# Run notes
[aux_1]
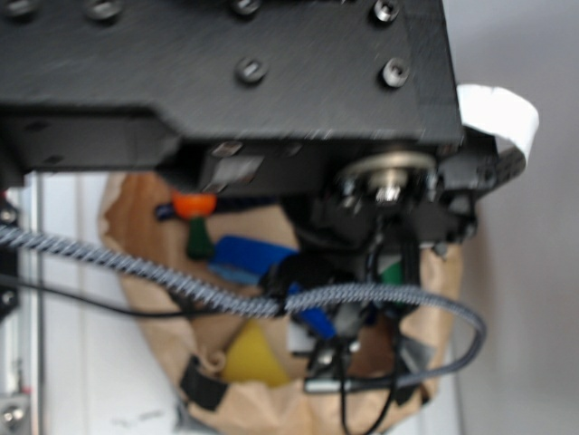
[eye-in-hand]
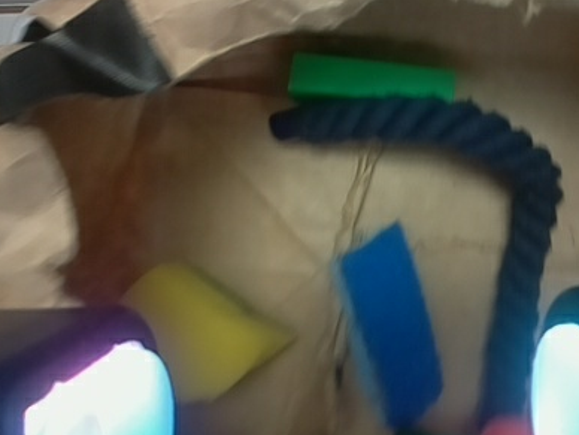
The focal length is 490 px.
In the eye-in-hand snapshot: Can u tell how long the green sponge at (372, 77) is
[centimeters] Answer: 6 cm
